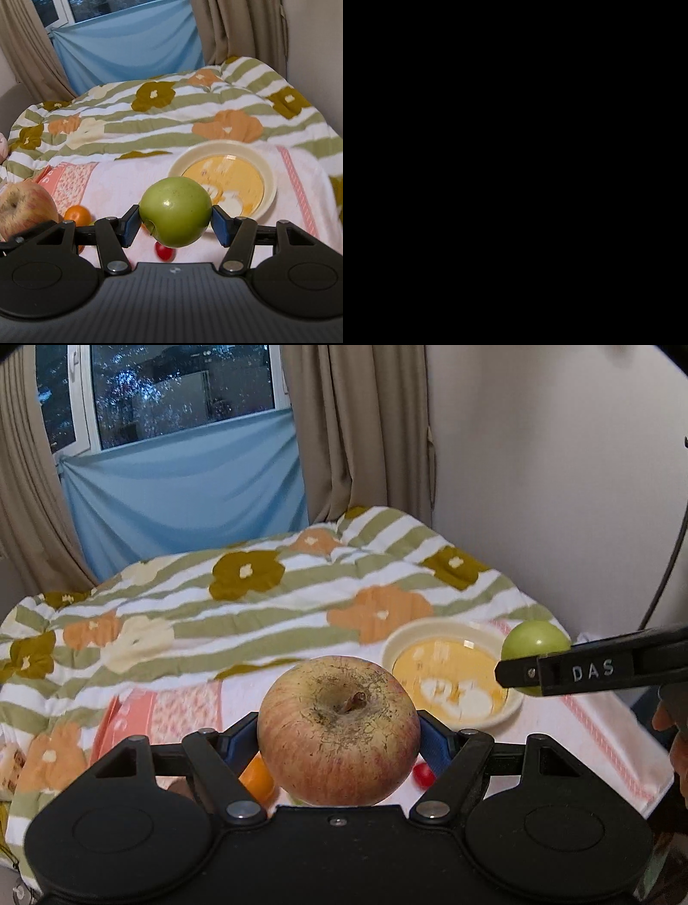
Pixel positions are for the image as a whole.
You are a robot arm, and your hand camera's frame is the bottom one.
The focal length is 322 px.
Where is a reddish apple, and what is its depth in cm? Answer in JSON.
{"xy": [338, 730], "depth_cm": 11.2}
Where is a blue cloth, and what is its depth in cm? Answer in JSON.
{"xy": [185, 487], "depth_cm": 123.1}
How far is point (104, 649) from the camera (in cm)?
78.7
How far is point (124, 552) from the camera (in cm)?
127.9
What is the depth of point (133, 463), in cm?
106.2
